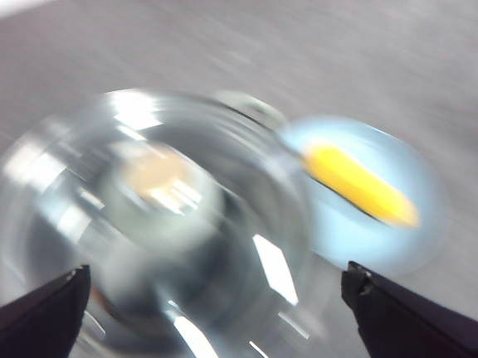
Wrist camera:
> What's the horizontal offset of the lid at x=167, y=191 from the tool tip in this view?
Left: 1.2 inches.
> What is the projected distance from the fingertips to the lid at x=167, y=191 along the approach direction?
3.8 inches.
